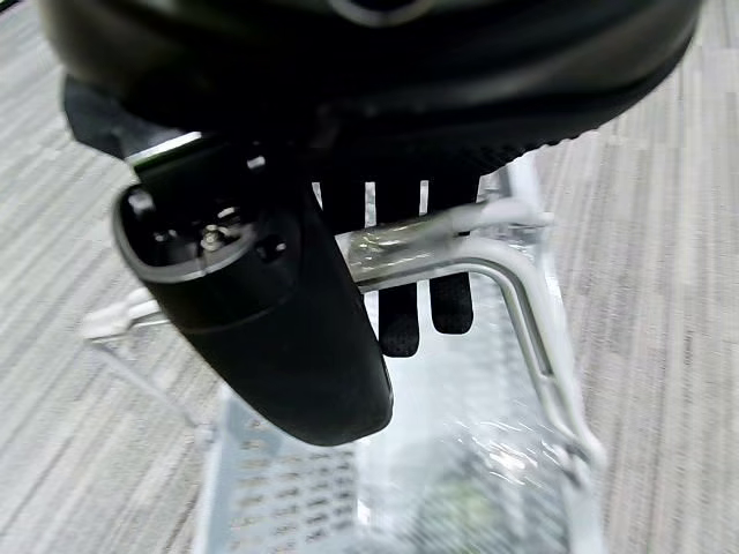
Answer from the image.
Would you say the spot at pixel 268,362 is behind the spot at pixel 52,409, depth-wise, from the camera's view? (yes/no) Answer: No
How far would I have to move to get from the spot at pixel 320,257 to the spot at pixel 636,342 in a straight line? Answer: 0.70 m
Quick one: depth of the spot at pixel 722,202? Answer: 0.69 m
